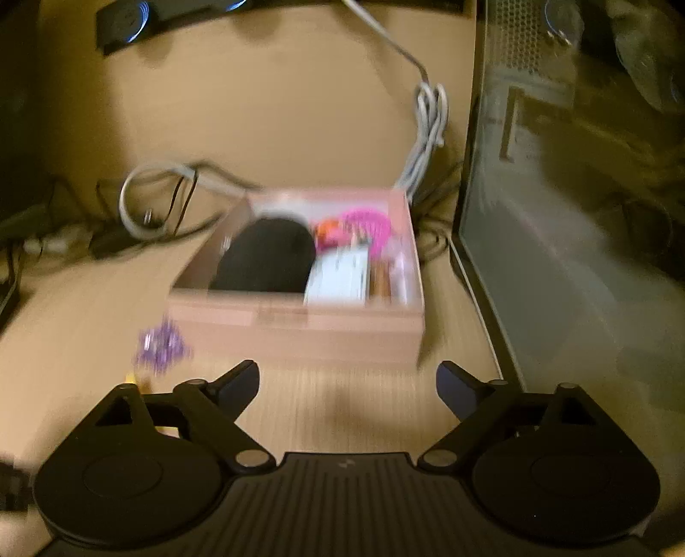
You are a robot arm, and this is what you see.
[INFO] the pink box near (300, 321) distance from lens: 23cm.
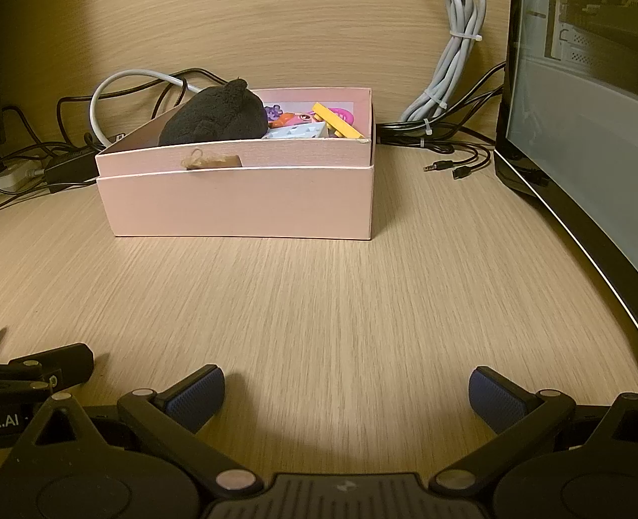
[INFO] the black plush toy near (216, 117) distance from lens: 25cm.
